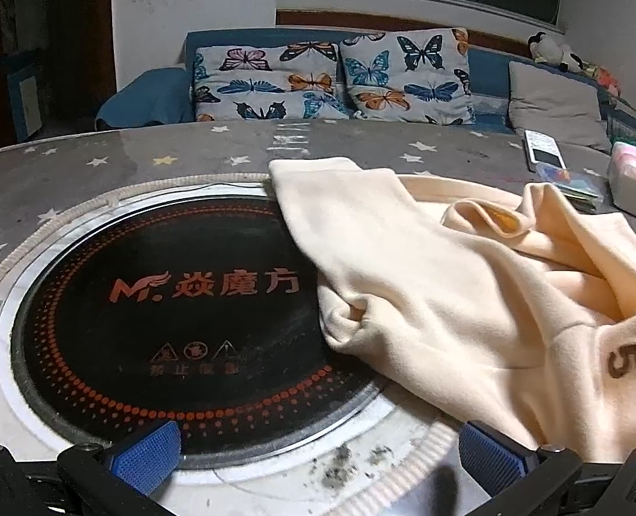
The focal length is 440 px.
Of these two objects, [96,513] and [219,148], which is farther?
[219,148]

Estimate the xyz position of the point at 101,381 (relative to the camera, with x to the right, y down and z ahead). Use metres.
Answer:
(-0.104, 0.056, 0.182)

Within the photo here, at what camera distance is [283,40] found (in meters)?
1.760

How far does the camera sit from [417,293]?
0.206 m

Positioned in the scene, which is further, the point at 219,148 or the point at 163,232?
the point at 219,148

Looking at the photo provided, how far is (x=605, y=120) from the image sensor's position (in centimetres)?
202.1

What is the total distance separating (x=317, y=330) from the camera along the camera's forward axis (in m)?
0.220

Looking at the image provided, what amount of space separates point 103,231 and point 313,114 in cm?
145.4

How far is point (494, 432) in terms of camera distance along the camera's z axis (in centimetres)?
11.6

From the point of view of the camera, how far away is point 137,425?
16.3 centimetres

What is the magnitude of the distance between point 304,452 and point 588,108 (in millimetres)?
2515

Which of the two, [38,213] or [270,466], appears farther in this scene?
[38,213]

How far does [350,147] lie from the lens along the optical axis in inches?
17.64

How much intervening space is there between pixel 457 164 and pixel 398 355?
308 mm

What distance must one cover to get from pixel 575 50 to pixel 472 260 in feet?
10.515

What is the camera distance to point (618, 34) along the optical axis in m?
2.002

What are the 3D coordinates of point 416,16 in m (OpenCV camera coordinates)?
(0.575, -1.471, 2.268)

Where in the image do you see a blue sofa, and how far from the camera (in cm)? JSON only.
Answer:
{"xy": [155, 100], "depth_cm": 125.8}

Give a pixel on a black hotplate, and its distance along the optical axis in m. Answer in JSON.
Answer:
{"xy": [178, 327], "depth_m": 0.216}
